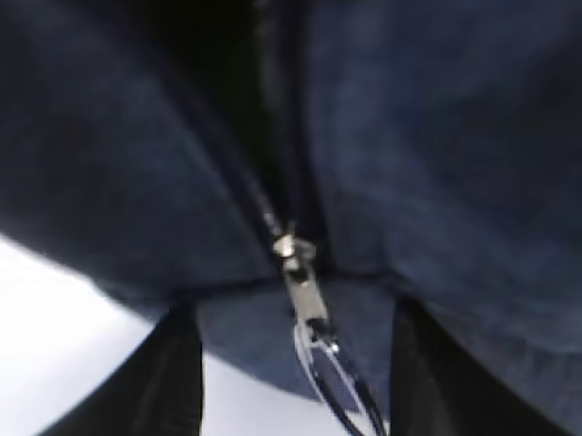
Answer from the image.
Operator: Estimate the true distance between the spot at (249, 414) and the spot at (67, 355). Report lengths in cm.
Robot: 7.1
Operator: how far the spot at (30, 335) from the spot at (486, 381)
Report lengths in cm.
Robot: 19.1
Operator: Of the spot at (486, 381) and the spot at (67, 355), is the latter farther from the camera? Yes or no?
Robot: Yes.
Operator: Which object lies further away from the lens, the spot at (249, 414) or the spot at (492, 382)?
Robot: spot at (249, 414)
